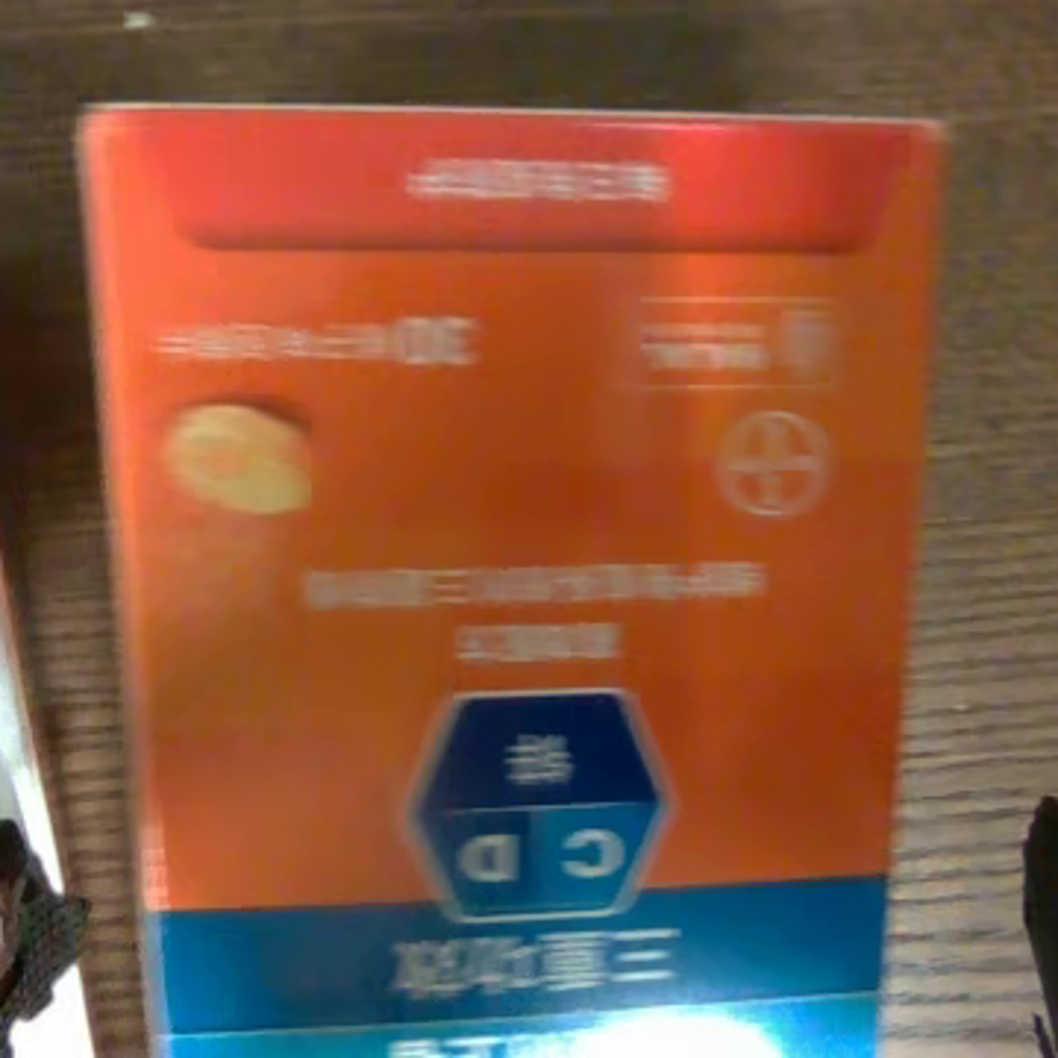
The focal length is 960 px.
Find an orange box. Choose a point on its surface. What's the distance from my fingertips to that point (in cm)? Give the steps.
Where the fingertips would meet: at (488, 876), depth ≈ 9.5 cm
Orange box: at (515, 348), depth ≈ 7.6 cm
Forward = object depth - fingertip depth = 7.6 - 9.5 = -1.9 cm
Right of the fingertips ≈ 0.2 cm
Down from the fingertips ≈ -4.9 cm
Straight-line distance = sqrt(forward^2 + right^2 + down^2) = sqrt((-1.9)^2 + 0.2^2 + (-4.9)^2) = 5.3 cm
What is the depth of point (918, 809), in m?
0.126
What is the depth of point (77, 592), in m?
0.114
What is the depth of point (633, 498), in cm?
7.9
